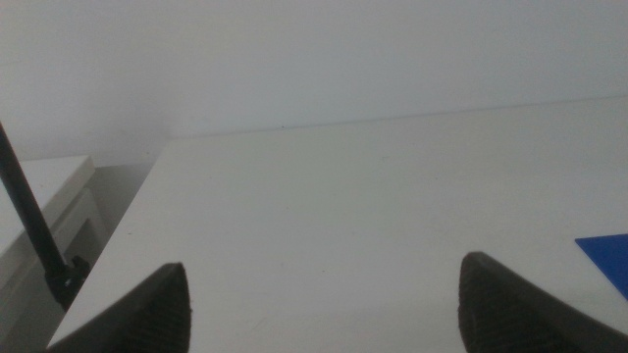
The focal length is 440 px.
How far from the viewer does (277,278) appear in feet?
1.204

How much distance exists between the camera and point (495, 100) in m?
0.627

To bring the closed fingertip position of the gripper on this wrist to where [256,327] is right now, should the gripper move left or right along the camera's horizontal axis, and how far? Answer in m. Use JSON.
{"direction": "left", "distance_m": 0.045}

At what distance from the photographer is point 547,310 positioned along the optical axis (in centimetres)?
8.5

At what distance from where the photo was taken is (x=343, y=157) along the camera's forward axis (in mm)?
554

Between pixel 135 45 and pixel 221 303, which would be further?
pixel 135 45

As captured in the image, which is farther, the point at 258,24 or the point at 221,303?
the point at 258,24

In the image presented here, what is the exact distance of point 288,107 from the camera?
62.6 centimetres

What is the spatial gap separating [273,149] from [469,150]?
0.818ft

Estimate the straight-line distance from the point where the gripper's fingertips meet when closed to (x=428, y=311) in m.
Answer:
0.225

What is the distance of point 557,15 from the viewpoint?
0.573m

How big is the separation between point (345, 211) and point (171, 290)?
13.60 inches

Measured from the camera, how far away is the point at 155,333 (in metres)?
0.097

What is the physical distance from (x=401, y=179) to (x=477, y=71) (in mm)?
226

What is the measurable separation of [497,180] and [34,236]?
470mm

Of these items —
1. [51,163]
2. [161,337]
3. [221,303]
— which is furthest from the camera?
[51,163]

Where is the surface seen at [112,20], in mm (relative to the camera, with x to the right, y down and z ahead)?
(-256, -200, 569)

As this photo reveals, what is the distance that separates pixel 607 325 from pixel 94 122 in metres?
0.634

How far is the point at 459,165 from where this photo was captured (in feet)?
1.660

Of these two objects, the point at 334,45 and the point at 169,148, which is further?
the point at 169,148

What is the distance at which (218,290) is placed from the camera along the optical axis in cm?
36.2

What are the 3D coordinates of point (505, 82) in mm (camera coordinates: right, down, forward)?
(265, -129, 615)

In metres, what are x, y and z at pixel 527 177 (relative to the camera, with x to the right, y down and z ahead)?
(0.223, 0.001, 0.466)

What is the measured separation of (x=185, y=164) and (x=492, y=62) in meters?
0.431

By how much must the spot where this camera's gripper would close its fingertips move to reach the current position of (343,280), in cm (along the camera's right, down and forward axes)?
(2.0, 5.3, 23.7)

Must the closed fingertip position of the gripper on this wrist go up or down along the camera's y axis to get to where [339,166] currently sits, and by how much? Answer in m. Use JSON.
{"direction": "up", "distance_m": 0.044}

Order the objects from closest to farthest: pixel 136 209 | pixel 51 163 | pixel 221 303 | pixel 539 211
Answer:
pixel 221 303 → pixel 539 211 → pixel 136 209 → pixel 51 163
